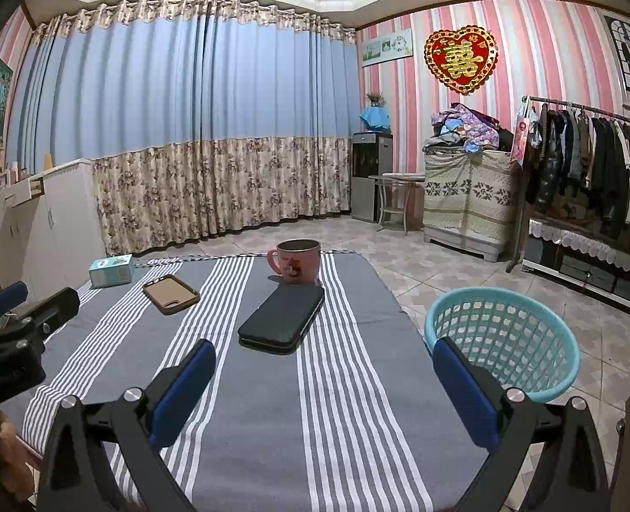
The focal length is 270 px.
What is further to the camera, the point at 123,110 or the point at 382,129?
the point at 382,129

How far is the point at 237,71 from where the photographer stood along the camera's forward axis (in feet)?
6.767

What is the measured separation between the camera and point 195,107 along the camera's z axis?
196.7cm

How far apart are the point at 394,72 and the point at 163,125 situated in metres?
2.497

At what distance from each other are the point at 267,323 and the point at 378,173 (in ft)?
8.901

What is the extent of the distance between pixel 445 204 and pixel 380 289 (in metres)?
1.857

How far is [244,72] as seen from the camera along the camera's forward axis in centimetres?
211.0

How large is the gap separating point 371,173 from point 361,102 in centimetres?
101.5

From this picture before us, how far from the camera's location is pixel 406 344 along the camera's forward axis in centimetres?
30.8

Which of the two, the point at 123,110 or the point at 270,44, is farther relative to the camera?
the point at 270,44

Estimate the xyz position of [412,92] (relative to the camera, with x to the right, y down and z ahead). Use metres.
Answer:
(1.036, -1.784, 2.349)

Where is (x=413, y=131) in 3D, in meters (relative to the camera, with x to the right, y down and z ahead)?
(1.053, -1.347, 2.502)

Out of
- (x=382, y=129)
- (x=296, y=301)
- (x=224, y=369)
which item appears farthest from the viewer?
(x=382, y=129)

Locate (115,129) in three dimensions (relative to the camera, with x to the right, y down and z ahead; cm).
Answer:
(-171.6, -108.6, 160.4)

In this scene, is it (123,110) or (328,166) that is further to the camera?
(328,166)

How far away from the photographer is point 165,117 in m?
1.843

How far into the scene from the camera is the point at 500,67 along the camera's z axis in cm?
148.4

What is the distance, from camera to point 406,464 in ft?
0.506

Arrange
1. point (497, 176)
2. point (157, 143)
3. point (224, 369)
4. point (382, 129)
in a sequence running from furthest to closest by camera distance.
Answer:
point (382, 129)
point (157, 143)
point (497, 176)
point (224, 369)

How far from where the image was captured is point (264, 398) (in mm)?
235

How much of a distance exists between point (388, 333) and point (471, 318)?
0.612 ft

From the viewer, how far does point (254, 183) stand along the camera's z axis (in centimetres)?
257.8

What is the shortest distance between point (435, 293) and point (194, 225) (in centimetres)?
210.8
